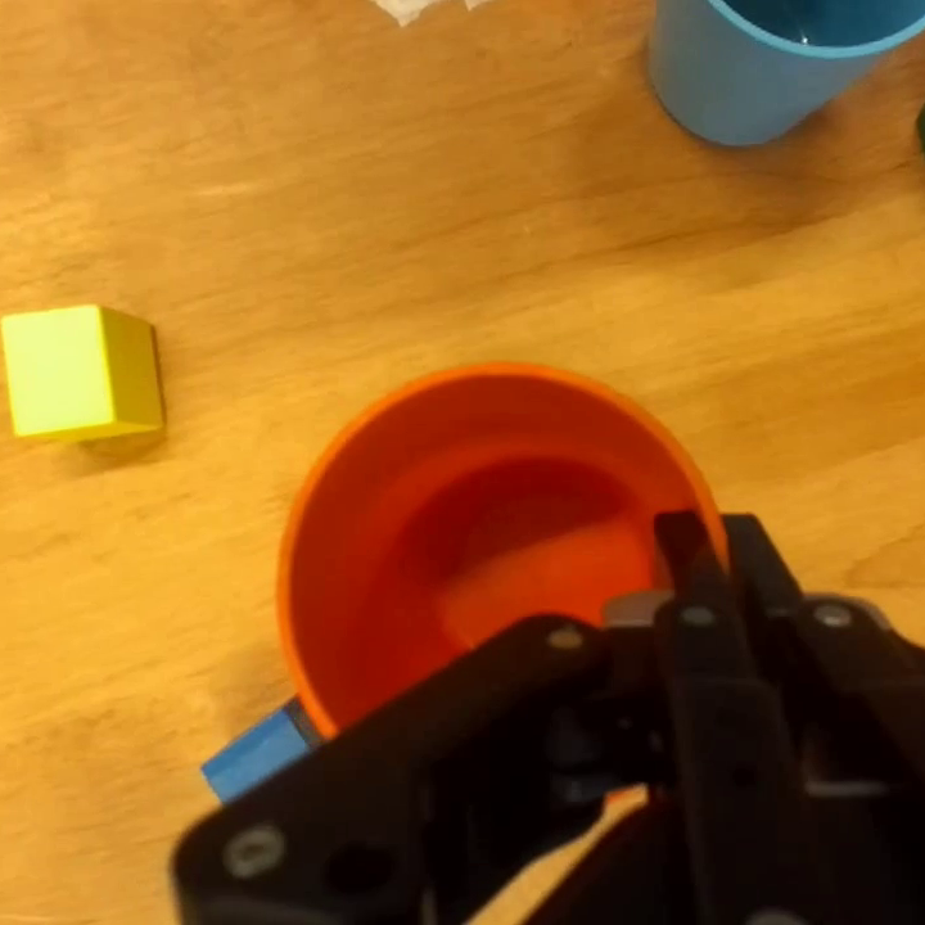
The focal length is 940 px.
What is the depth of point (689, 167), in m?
0.307
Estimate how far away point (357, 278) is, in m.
0.299
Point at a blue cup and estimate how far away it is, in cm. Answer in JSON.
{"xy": [756, 59], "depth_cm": 23.3}
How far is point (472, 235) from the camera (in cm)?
30.2
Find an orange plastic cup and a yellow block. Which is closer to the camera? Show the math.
Orange plastic cup: at (482, 499), depth ≈ 21.1 cm
Yellow block: at (82, 374), depth ≈ 26.4 cm
Comparison: 21.1 < 26.4
Closer: orange plastic cup
